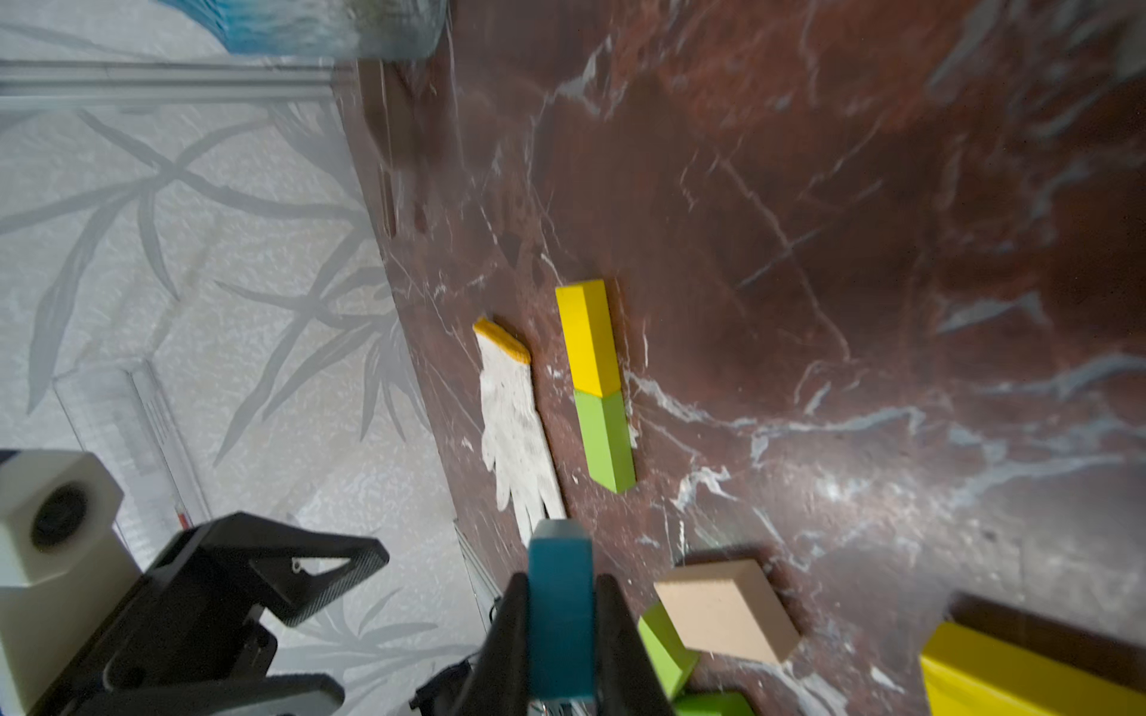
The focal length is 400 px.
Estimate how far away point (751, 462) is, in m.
0.144
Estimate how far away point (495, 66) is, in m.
0.208
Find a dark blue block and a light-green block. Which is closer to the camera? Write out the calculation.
Dark blue block: at (558, 545), depth ≈ 9.2 cm
Light-green block: at (602, 421), depth ≈ 19.6 cm
Depths: 9.2 < 19.6
Closer: dark blue block
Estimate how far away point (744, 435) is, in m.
0.144
